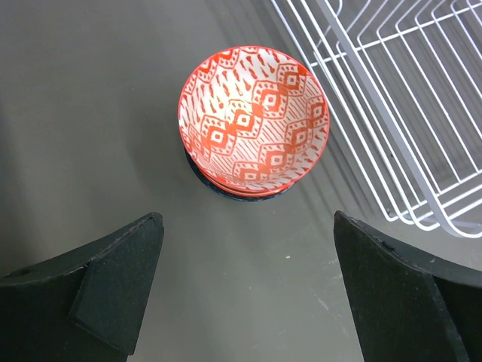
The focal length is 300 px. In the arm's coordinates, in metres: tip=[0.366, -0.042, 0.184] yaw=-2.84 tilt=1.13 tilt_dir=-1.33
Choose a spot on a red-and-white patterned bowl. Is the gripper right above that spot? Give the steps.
Red-and-white patterned bowl: pixel (253, 115)
Going straight down, the gripper lands at: (231, 240)
Offset right in the picture ~ 0.016 m
Offset up in the picture ~ 0.109 m
Picture right, in the arm's axes = (cos(yaw), sin(yaw)) = (cos(-2.84), sin(-2.84)) = (-0.955, -0.297)
Picture up, in the arm's axes = (-sin(yaw), cos(yaw)) = (0.297, -0.955)
Move = offset right * picture right + offset up * picture up = 0.016 * (-0.955, -0.297) + 0.109 * (0.297, -0.955) = (0.017, -0.109) m
New position = tip + move = (0.366, -0.042) + (0.017, -0.109) = (0.383, -0.151) m
Length of the move = sqrt(0.017**2 + (-0.109)**2) = 0.110 m
Lined up (within 0.02 m)? 0.110 >= 0.02, so no
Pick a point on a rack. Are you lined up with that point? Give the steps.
Rack: pixel (395, 64)
Going straight down, the gripper lands at: (231, 240)
Offset right in the picture ~ 0.206 m
Offset up in the picture ~ 0.218 m
Picture right, in the arm's axes = (cos(yaw), sin(yaw)) = (cos(-2.84), sin(-2.84)) = (-0.955, -0.297)
Picture up, in the arm's axes = (-sin(yaw), cos(yaw)) = (0.297, -0.955)
Move = offset right * picture right + offset up * picture up = 0.206 * (-0.955, -0.297) + 0.218 * (0.297, -0.955) = (-0.132, -0.269) m
New position = tip + move = (0.366, -0.042) + (-0.132, -0.269) = (0.234, -0.311) m
Length of the move = sqrt((-0.132)**2 + (-0.269)**2) = 0.300 m
Lined up (within 0.02 m)? 0.300 >= 0.02, so no
